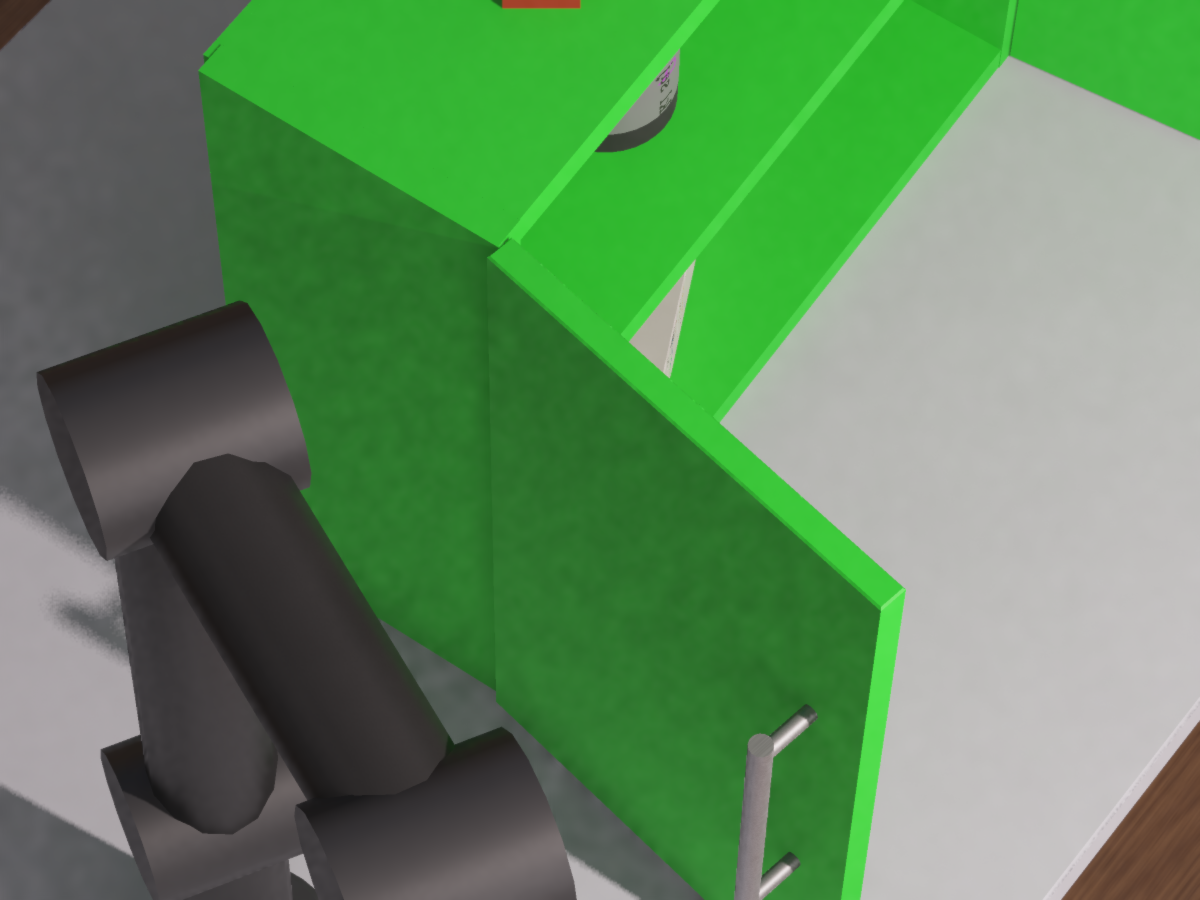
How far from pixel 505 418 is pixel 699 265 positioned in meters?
0.379

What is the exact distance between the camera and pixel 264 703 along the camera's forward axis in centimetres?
156.7

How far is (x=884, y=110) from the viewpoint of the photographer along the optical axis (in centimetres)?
231.6

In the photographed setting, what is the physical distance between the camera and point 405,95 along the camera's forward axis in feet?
6.063

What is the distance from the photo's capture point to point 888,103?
231.8 centimetres

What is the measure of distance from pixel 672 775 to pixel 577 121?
343 mm

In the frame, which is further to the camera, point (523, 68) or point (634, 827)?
point (634, 827)

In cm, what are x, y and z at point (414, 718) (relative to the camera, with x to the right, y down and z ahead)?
(-6.5, 9.4, 156.0)

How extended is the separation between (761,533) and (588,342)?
104 millimetres

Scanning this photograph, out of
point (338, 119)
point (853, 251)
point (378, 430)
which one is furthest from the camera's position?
point (853, 251)

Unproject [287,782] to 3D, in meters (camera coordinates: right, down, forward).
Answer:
(-0.132, 0.141, 1.883)

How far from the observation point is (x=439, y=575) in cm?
209.7

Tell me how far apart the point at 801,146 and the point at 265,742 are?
0.600 meters

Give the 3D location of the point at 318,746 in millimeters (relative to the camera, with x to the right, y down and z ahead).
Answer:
(-98, 104, 1555)

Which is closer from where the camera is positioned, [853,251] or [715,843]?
[715,843]

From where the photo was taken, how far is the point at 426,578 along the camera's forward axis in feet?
6.918

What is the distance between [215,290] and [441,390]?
1.178ft

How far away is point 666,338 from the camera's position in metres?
2.200

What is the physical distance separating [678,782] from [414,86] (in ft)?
1.212

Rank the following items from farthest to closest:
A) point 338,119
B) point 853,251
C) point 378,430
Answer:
point 853,251, point 378,430, point 338,119

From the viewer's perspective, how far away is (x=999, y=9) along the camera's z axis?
2.308m

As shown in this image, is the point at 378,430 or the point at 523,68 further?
the point at 378,430

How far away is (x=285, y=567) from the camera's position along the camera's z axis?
1568 millimetres
